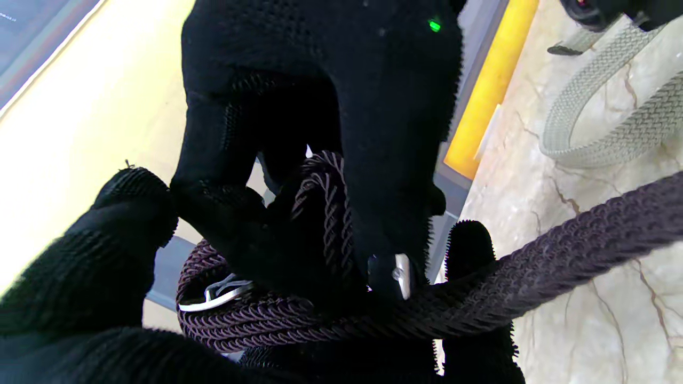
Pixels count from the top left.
Input: The point at x=527, y=88 is how far from the camera? (Unit: centimeters) Return JSON.
Output: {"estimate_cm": 46.2}
Input: The pale woven belt seen at x=638, y=134 nearer to the lens than the point at x=549, y=128? Return JSON.
Output: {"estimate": true}
Input: Depth order question: does the point at x=103, y=140 come after the point at x=541, y=232 going away from the camera? Return JSON.
Output: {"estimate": true}
Input: Depth reading at the point at x=22, y=60? (Unit: centimeters) Return JSON.
Output: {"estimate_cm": 38.5}
Input: What's the distance from my viewpoint to the point at x=94, y=71? (Unit: centimeters) Return JSON.
Output: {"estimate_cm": 40.2}
Input: What's the distance to the point at x=130, y=92 from the camera position? (Unit: centimeters) Return JSON.
Output: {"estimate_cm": 40.7}
